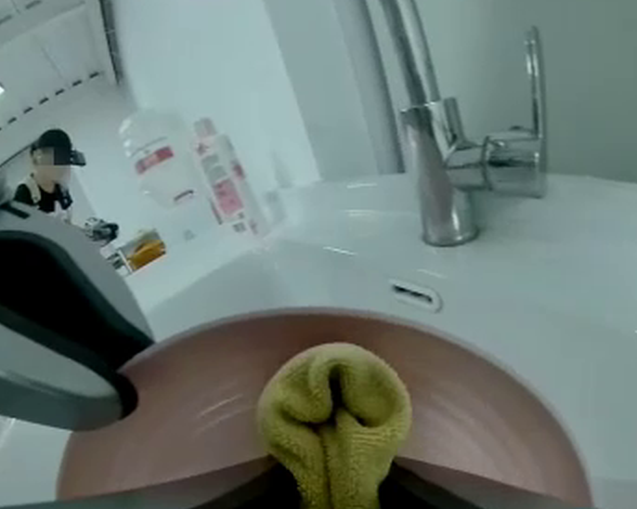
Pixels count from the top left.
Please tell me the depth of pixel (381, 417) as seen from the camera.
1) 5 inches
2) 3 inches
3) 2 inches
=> 2
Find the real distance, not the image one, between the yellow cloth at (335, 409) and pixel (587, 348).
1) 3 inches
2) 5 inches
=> 2
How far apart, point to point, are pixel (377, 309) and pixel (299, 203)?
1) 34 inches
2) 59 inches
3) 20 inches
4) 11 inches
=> 4
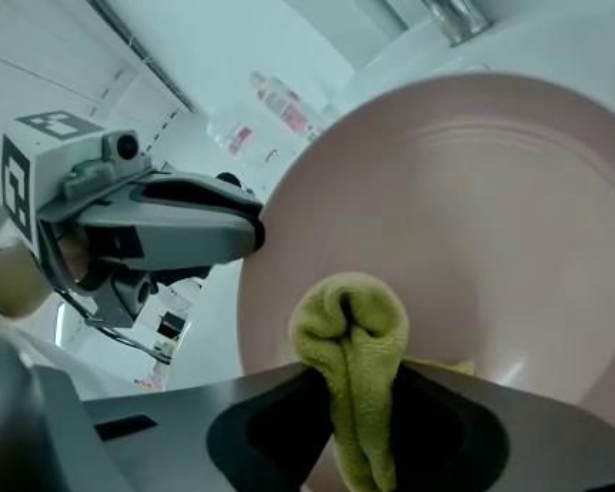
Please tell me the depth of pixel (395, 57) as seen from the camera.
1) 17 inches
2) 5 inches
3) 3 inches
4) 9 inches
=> 4
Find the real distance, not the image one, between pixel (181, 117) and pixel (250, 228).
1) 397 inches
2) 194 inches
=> 2
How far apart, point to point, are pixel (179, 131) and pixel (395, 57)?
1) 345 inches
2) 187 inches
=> 2
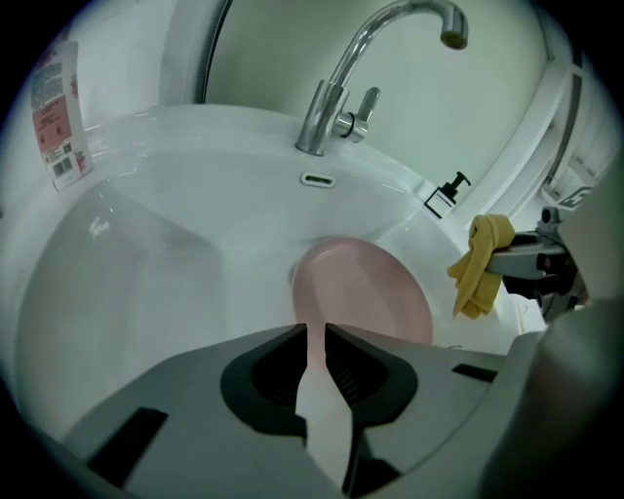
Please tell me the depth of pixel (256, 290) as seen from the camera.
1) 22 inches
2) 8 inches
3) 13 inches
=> 2
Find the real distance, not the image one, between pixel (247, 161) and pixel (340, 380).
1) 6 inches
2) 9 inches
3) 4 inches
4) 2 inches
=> 2
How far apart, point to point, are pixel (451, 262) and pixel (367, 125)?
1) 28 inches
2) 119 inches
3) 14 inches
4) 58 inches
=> 3
